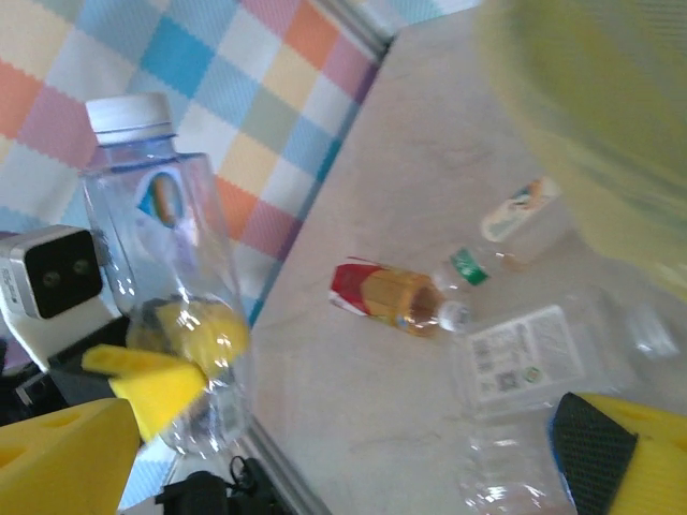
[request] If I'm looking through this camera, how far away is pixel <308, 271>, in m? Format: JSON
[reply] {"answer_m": 0.695}
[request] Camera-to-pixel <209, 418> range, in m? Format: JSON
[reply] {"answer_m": 0.216}
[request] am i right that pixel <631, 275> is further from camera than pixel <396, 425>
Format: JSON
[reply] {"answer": false}
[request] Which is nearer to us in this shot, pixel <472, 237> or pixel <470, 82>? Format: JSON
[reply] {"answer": "pixel <472, 237>"}
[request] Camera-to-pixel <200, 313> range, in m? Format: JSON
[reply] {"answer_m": 0.205}
